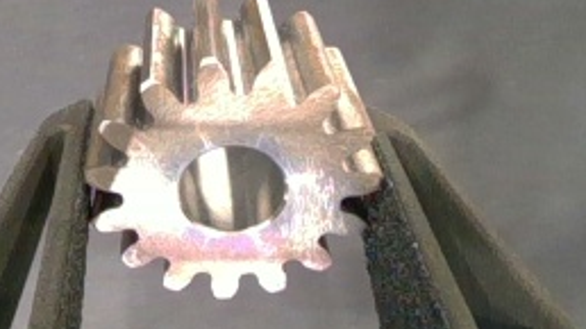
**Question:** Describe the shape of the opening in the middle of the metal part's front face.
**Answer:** Round

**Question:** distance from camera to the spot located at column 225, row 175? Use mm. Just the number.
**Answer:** 109

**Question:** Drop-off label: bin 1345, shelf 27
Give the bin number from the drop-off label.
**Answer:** The bin number is 1345.

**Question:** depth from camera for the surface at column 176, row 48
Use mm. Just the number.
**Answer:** 109

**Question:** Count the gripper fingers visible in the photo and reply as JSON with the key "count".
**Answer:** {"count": 2}

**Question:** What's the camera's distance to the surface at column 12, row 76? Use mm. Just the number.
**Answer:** 198

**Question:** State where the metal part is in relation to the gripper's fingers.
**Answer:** The metal part is between the two gripper fingers.

